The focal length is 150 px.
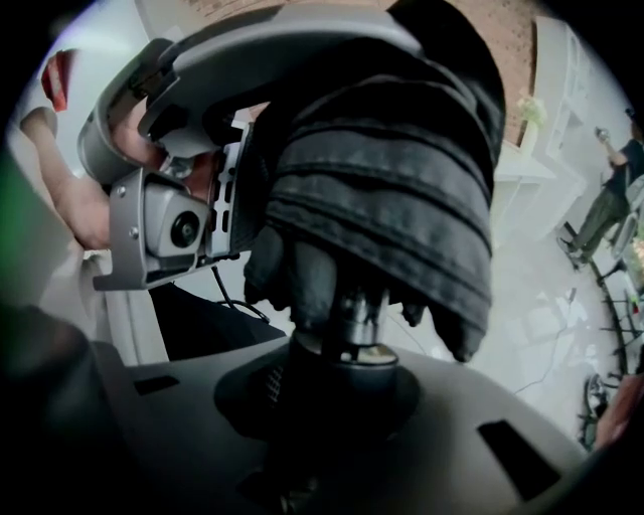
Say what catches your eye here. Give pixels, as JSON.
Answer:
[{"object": "bunched fabric", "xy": [391, 170]}]

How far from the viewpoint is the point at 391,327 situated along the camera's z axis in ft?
2.77

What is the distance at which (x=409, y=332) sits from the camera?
80.2 cm
